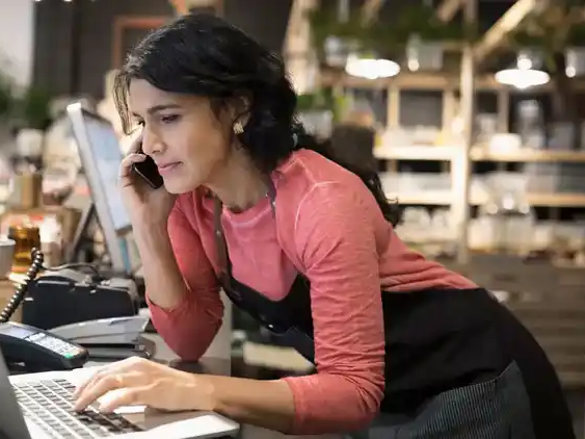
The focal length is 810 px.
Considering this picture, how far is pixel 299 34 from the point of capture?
5206 mm

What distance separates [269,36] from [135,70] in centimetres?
510

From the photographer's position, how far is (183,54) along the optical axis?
113cm

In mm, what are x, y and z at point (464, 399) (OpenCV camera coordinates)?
(252, 264, 1202)

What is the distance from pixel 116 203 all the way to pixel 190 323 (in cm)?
60

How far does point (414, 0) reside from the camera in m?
5.87

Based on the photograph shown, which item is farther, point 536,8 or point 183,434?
point 536,8

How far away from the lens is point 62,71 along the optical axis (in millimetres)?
5943

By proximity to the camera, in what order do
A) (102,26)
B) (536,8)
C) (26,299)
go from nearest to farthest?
(26,299)
(536,8)
(102,26)

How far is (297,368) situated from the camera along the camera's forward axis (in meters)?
2.36

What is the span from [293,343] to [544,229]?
12.8 ft

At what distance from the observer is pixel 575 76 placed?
5164 millimetres

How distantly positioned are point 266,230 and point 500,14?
493cm

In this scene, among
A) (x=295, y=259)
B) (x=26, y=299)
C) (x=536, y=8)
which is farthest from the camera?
(x=536, y=8)

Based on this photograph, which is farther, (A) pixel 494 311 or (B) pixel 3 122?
(B) pixel 3 122

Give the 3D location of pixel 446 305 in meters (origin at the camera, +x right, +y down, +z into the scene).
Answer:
(0.23, 0.13, 1.26)

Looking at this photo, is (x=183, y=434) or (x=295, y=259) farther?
(x=295, y=259)

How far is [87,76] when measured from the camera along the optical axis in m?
6.02

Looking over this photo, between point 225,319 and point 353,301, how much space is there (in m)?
0.52

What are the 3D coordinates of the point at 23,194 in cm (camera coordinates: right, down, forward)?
(-78, -7, 232)

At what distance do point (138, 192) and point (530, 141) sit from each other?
408cm

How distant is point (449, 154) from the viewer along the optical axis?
4.89 m

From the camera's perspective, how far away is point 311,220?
1.10 m
